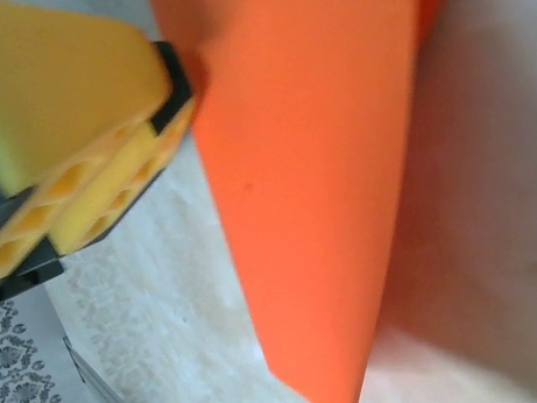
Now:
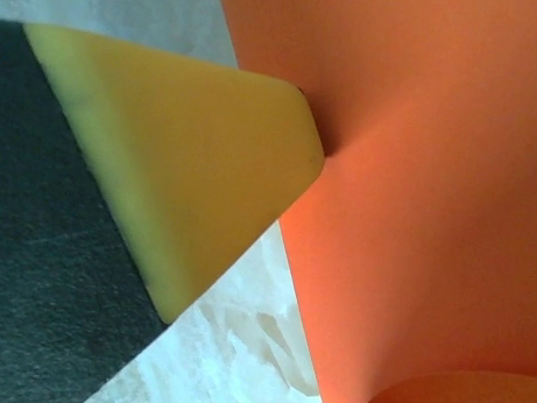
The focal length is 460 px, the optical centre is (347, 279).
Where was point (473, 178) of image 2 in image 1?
out of view
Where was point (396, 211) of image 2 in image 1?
out of view
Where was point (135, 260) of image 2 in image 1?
out of view
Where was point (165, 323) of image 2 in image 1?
moved
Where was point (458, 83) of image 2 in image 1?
out of view
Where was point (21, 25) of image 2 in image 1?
out of view
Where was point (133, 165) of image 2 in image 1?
out of view
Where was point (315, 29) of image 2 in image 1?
out of view
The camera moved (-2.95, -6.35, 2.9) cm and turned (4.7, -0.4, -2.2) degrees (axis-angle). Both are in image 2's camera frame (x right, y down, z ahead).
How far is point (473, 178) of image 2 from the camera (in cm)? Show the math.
Match in image 1: out of view, so can't triangulate
Depth by eye ≈ 6.3 cm
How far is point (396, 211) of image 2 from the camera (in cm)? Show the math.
Match in image 1: out of view, so can't triangulate
Depth by eye ≈ 7.5 cm
